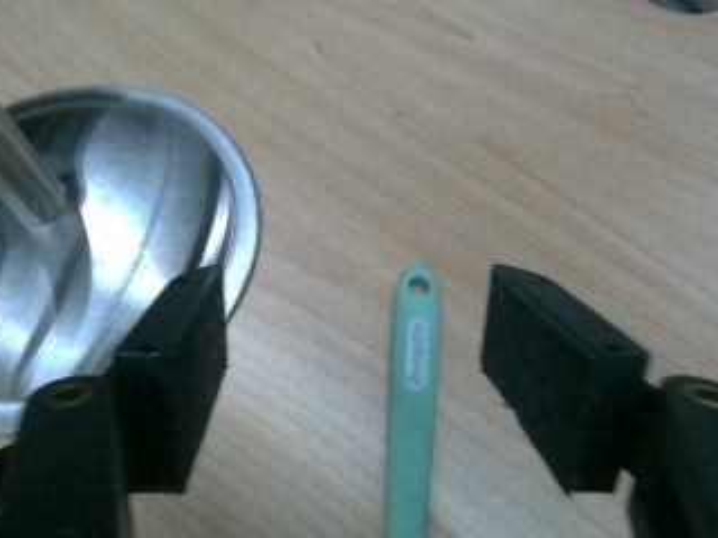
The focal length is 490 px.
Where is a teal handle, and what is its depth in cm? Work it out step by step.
Pixel: (416, 328)
Opposite edges: (392, 400), (436, 402)
Span in the image = sqrt((436 - 392)^2 + (402 - 400)^2) = 44 px
Real span: about 1.4 cm
Distance = focal length * real span / span in the image = 490 * 1.4 / 44 = 15.6 cm
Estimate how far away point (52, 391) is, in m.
0.07
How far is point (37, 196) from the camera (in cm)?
15.8
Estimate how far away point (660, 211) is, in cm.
18.8
